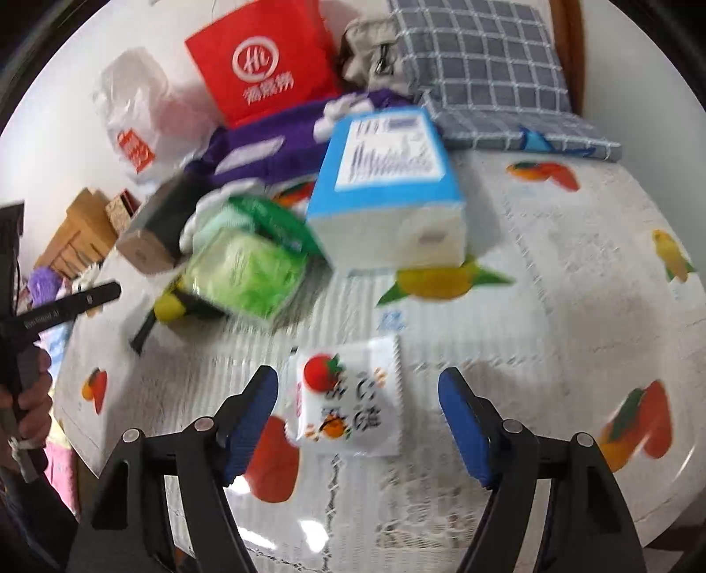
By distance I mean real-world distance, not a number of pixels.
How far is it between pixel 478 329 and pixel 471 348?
0.042 feet

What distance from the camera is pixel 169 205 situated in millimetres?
240

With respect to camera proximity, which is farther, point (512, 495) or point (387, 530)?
point (387, 530)

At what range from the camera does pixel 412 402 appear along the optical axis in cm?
13.2

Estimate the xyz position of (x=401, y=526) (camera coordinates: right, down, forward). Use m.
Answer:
(0.021, 0.109, 0.096)

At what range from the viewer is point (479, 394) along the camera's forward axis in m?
0.124

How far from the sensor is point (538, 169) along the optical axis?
0.688 ft

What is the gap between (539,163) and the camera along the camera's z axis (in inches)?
8.49

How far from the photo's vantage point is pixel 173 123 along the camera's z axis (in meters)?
0.336

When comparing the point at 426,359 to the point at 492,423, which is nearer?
the point at 492,423

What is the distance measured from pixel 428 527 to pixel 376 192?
177 mm

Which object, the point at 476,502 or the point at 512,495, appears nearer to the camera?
the point at 512,495

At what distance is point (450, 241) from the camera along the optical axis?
153 mm

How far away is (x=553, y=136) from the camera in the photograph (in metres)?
0.205

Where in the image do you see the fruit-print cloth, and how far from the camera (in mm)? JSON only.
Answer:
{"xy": [552, 282], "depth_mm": 146}

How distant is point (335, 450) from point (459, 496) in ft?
0.223

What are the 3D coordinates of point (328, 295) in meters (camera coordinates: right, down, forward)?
(-0.020, -0.003, 0.182)

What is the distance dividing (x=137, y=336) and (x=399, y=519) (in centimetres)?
28.2
